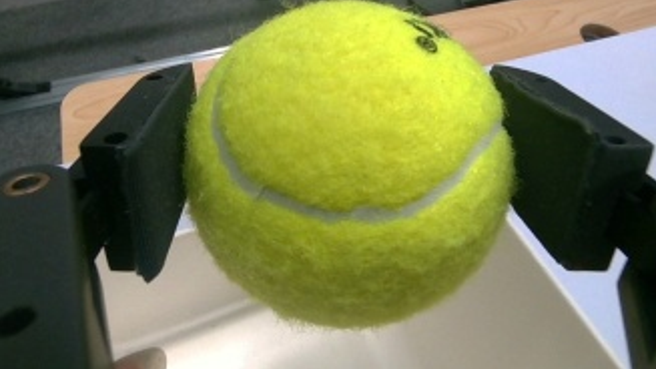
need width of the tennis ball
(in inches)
around 2.2 inches
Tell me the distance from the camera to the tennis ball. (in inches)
around 2.3 inches
